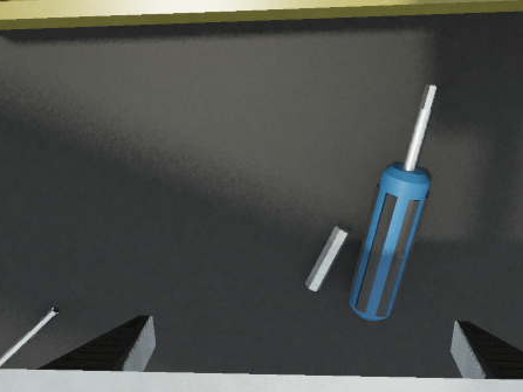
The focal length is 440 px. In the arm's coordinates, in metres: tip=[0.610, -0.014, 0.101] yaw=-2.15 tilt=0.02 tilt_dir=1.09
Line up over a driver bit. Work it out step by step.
Driver bit: at (328, 258)
Spot straight below the gripper: (304, 255)
Offset right in the image ≈ 0.011 m
Offset up in the image ≈ 0.004 m
Image right, in the arm's axes = (cos(yaw), sin(yaw)) = (cos(-2.15), sin(-2.15)) = (-0.547, -0.837)
Image up, in the arm's axes = (-sin(yaw), cos(yaw)) = (0.837, -0.547)
Move = offset right * image right + offset up * image up = 0.011 * (-0.547, -0.837) + 0.004 * (0.837, -0.547) = (-0.003, -0.011) m
Target = tip + move = (0.610, -0.014) + (-0.003, -0.011) = (0.607, -0.025) m
Distance to move = sqrt((-0.003)^2 + (-0.011)^2) = 0.011 m
Lined up before the move (within 0.02 m)? 0.011 < 0.02, so yes
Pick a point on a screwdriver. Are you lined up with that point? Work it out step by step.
Screwdriver: at (392, 227)
Spot straight below the gripper: (304, 255)
Offset right in the image ≈ 0.037 m
Offset up in the image ≈ 0.025 m
Image right, in the arm's axes = (cos(yaw), sin(yaw)) = (cos(-2.15), sin(-2.15)) = (-0.547, -0.837)
Image up, in the arm's axes = (-sin(yaw), cos(yaw)) = (0.837, -0.547)
Move = offset right * image right + offset up * image up = 0.037 * (-0.547, -0.837) + 0.025 * (0.837, -0.547) = (0.001, -0.045) m
Target = tip + move = (0.610, -0.014) + (0.001, -0.045) = (0.611, -0.059) m
Distance to move = sqrt(0.001^2 + (-0.045)^2) = 0.045 m
Lined up (within 0.02 m)? 0.045 >= 0.02, so no
